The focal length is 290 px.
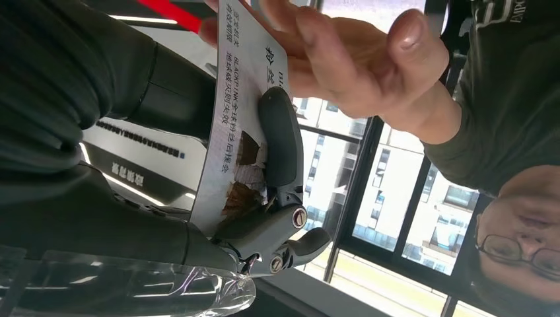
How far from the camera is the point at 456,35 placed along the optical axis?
38.15 inches

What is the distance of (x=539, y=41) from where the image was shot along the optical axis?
0.584 m

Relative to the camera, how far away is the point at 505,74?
24.20 inches

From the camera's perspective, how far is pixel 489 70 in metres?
0.639
